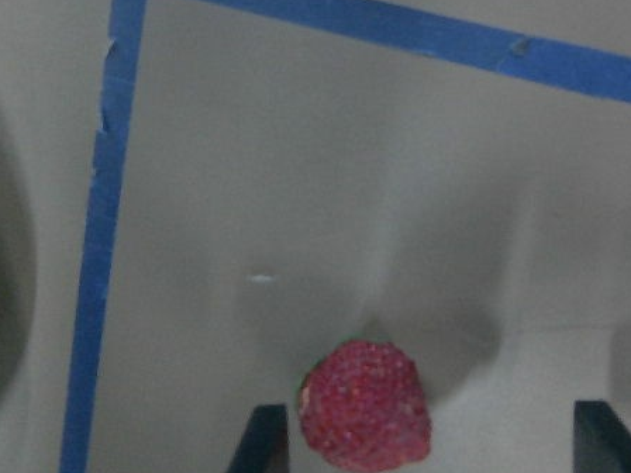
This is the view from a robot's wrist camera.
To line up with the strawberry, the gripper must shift left.
